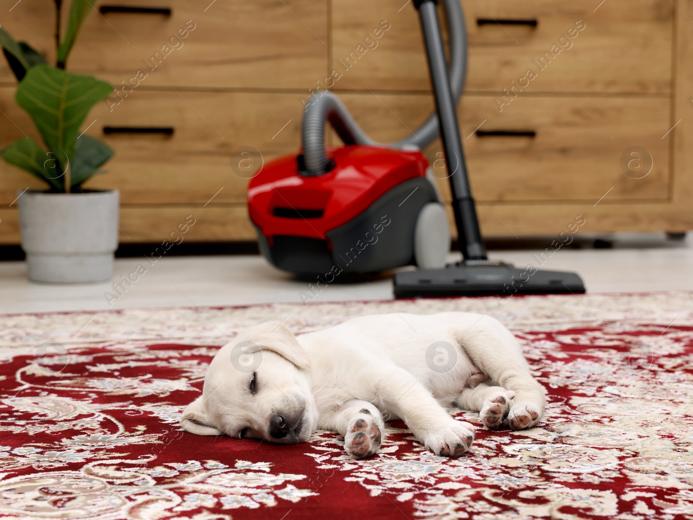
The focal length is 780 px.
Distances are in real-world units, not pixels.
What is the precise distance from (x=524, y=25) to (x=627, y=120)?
0.59m

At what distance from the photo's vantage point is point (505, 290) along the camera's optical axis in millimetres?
2109

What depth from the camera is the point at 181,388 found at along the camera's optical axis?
1.22 m

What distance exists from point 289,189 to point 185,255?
101cm

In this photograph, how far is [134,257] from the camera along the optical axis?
3.16 metres

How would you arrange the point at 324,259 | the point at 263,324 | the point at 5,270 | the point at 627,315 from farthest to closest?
1. the point at 5,270
2. the point at 324,259
3. the point at 627,315
4. the point at 263,324

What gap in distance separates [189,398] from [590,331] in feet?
2.89

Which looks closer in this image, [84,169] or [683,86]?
[84,169]

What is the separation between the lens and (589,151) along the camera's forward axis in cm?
319

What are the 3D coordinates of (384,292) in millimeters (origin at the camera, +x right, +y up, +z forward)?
(114, -95, 2295)

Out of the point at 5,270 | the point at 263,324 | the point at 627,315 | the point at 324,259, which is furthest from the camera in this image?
the point at 5,270

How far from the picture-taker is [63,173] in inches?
94.7

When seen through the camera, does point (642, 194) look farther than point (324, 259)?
Yes

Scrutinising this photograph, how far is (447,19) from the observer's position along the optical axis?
2.81 metres

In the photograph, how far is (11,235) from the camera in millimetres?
2821

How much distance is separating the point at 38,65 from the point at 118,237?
27.4 inches

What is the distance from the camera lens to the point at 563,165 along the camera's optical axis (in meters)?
3.17

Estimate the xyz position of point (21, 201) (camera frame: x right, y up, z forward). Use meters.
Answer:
(-1.03, 0.19, 2.45)

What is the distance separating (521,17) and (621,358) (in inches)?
80.9

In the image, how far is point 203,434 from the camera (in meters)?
0.98

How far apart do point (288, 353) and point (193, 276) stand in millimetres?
1724

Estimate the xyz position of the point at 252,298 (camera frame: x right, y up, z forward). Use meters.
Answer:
(-0.27, -0.11, 2.20)

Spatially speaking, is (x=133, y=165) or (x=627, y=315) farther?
(x=133, y=165)
